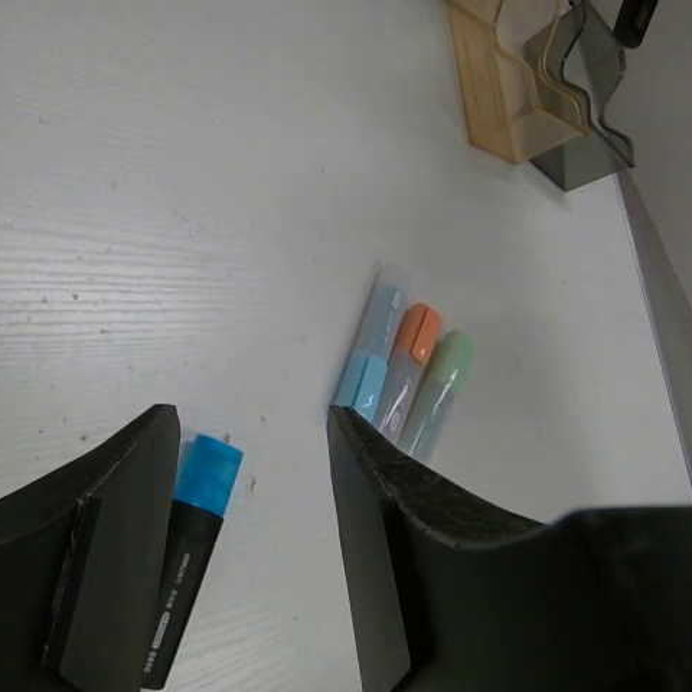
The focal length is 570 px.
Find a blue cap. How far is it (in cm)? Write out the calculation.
Location: (214, 462)
Endpoints: (198, 506), (220, 440)
Size in the image = sqrt((220 - 198)^2 + (506 - 440)^2) = 70 px
True size: about 3.1 cm
Distance = focal length * true size / size in the image = 570 * 3.1 / 70 = 25.2 cm
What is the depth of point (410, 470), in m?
0.096
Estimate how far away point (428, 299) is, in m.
0.398
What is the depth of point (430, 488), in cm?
8.8
